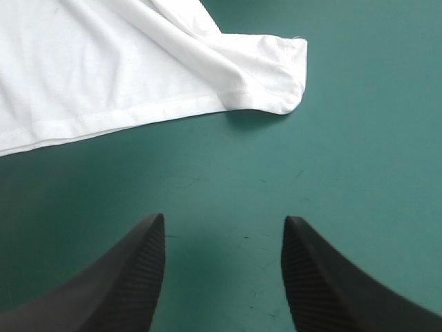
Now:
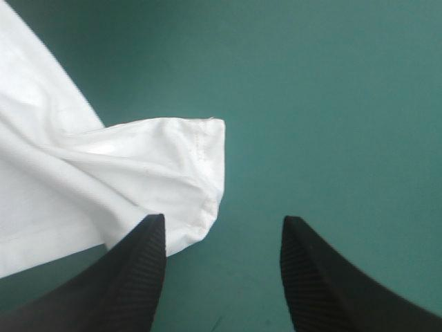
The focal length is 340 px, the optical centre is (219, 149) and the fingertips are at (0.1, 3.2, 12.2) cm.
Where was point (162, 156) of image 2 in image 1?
[266, 54]
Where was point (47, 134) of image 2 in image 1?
[195, 30]
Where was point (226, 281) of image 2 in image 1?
[306, 144]
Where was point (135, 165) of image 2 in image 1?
[250, 54]
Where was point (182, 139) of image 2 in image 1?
[277, 49]
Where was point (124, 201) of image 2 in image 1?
[244, 73]
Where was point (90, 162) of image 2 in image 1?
[221, 49]
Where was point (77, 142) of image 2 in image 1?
[213, 37]
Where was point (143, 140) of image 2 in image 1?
[253, 44]
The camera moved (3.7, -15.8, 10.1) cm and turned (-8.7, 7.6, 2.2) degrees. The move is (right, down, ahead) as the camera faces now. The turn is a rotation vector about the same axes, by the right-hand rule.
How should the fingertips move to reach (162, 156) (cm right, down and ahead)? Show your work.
Same point in image 1: (266, 54)
Lens distortion: small
Corrected for the turn = (266, 54) rotated by (8.7, -7.6, -2.2) degrees = (217, -4)
Shift in y = -4 − 156 = -160 px
Pixels from centre = -4 − 149 = -153 px
Depth = (focal length × move down − pixels from centre × move ahead) ÷ shift = (340 × (-15.8) − (-153) × 10.1) ÷ (-160) = (-5372 − (-1545.3)) ÷ (-160) = -3826.7 ÷ (-160) = 23.9 cm
Right of the camera = (x − centre x) × depth ÷ focal length = (162 − 219) × 23.9 ÷ 340 = -4.0 cm
Down from the camera = (y − centre y) × depth ÷ focal length = (156 − 149) × 23.9 ÷ 340 = 0.5 cm
From the fingertips = (right, down, depth) − fingertips = (-4.0, 0.5, 23.9) − (0.1, 3.2, 12.2) = (-4.1, -2.7, 11.7) cm
If I closed now, would that point be between the fingertips? no
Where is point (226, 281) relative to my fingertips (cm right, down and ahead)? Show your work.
Same point in image 1: (306, 144)
Lens distortion: small
Corrected for the turn = (306, 144) rotated by (8.7, -7.6, -2.2) degrees = (259, 90)
Shift in y = 90 − 281 = -191 px
Pixels from centre = 90 − 149 = -59 px
Depth = (focal length × move down − pixels from centre × move ahead) ÷ shift = (340 × (-15.8) − (-59) × 10.1) ÷ (-191) = (-5372 − (-595.9)) ÷ (-191) = -4776.1 ÷ (-191) = 25.0 cm
Right of the camera = (x − centre x) × depth ÷ focal length = (226 − 219) × 25.0 ÷ 340 = 0.5 cm
Down from the camera = (y − centre y) × depth ÷ focal length = (281 − 149) × 25.0 ÷ 340 = 9.7 cm
From the fingertips = (right, down, depth) − fingertips = (0.5, 9.7, 25.0) − (0.1, 3.2, 12.2) = (0.4, 6.5, 12.8) cm
If I closed now, would that point be between the fingertips? no
